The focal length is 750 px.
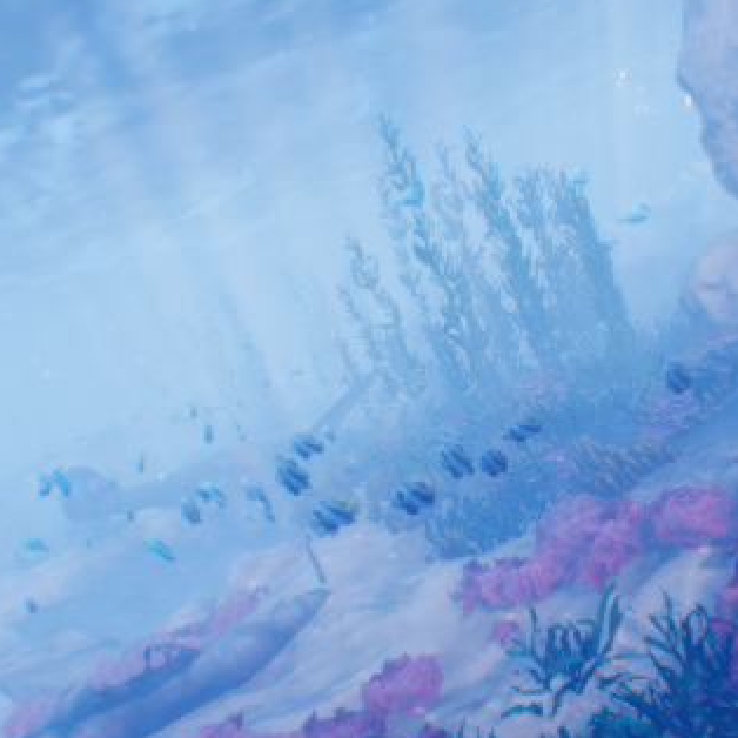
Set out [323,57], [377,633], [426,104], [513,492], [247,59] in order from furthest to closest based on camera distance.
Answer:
1. [426,104]
2. [323,57]
3. [247,59]
4. [513,492]
5. [377,633]

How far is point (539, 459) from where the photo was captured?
46.4ft

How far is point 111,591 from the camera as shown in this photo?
26.6 meters

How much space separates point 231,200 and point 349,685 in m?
36.5

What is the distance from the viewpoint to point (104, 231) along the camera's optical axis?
40584mm

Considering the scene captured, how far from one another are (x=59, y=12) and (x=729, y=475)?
16.5 metres

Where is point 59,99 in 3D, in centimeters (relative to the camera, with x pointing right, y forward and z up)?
(-780, 2260, 698)

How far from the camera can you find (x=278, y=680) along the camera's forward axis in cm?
1217

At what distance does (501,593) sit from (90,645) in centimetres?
999

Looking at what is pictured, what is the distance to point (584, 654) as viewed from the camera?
8.00 m

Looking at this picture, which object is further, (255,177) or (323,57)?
(255,177)

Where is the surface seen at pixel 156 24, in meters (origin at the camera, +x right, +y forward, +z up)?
(-4.74, 19.95, 8.07)

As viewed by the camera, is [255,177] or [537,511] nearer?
[537,511]

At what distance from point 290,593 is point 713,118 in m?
13.8

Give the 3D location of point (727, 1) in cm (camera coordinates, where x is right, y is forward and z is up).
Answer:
(822, 1654, 838)

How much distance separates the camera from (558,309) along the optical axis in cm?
2146

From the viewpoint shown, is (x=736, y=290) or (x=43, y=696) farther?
(x=736, y=290)

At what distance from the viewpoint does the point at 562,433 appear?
51.0 ft

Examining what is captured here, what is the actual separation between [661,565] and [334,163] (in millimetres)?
37654

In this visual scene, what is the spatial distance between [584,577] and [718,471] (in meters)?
2.82

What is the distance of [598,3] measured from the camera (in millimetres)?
30492

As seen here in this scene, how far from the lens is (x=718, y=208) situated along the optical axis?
133 feet

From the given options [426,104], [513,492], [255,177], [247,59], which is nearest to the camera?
[513,492]
